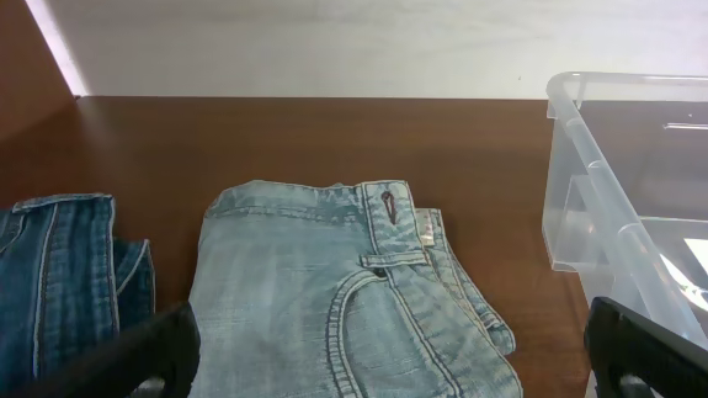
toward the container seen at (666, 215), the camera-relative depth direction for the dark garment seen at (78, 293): farther
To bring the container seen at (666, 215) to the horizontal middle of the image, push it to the left.
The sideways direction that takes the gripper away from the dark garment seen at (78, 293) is right.
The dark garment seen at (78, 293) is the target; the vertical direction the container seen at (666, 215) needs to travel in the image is down.
